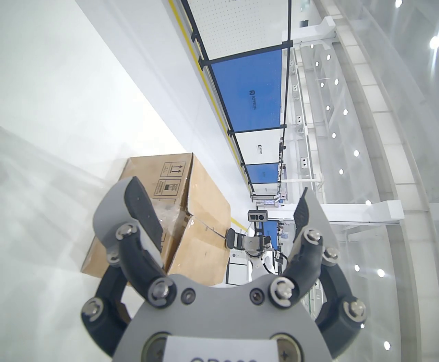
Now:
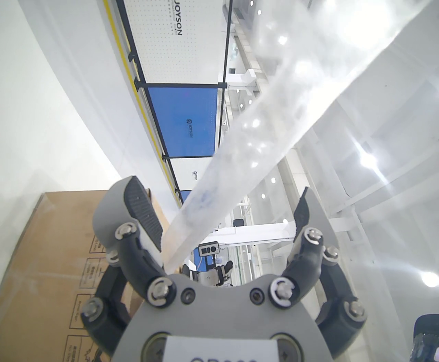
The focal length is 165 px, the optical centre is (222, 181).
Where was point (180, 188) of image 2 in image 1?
[246, 162]
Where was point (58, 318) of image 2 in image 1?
hidden
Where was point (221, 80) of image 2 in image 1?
[285, 38]
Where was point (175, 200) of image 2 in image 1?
[241, 174]
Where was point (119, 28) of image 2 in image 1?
[181, 11]
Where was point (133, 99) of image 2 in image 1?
[199, 79]
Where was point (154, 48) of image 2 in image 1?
[214, 21]
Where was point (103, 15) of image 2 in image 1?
[165, 2]
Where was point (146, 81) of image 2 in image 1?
[209, 58]
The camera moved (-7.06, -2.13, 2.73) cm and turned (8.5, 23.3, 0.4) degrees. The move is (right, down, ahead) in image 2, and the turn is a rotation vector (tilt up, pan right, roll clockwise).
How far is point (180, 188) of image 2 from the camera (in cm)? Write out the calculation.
Match in image 1: (246, 162)
Lens distortion: small
Corrected for the turn = (246, 162) rotated by (-8.5, -23.3, -0.4) degrees = (178, 187)
Shift in x = 178 - 180 = -2 px, too small to triangulate
Depth ≈ 431.6 cm
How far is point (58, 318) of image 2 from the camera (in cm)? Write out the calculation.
Match in image 1: hidden, so can't triangulate
Depth ≈ 14.8 cm
